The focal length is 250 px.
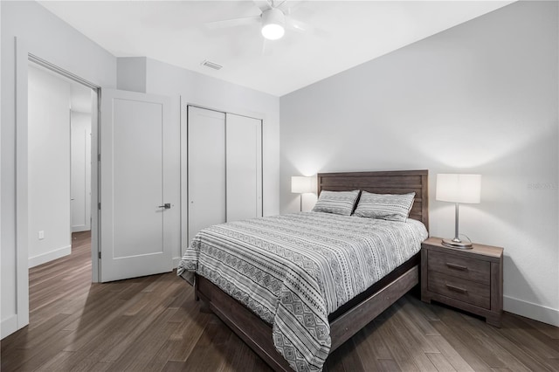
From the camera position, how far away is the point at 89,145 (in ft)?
19.2

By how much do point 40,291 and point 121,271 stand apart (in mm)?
769

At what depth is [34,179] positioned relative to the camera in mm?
3680

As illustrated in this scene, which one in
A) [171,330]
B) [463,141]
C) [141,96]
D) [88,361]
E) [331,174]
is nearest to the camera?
[88,361]

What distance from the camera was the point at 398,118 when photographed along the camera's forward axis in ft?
10.2

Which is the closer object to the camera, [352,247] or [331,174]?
[352,247]

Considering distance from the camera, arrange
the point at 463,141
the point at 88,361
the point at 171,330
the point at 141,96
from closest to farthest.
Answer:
the point at 88,361 < the point at 171,330 < the point at 463,141 < the point at 141,96

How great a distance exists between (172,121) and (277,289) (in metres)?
2.86

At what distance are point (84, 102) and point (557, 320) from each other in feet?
24.9

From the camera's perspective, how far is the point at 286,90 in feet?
14.8

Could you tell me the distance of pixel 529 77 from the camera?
2.21 meters

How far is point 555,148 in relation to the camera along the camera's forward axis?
2076mm

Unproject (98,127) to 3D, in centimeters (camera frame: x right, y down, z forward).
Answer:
(-219, -70, 298)

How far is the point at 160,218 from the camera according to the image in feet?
10.8

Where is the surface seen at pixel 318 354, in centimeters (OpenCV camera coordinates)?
(20, 88, 129)

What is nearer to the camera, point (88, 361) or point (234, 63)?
point (88, 361)

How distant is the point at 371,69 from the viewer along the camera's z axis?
3375 mm

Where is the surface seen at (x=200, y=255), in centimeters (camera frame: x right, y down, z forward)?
(-73, 64, 229)

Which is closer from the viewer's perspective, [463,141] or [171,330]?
[171,330]

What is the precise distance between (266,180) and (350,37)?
2.65 m

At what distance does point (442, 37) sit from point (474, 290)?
260cm

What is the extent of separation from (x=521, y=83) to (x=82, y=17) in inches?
166

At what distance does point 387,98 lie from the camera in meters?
3.22
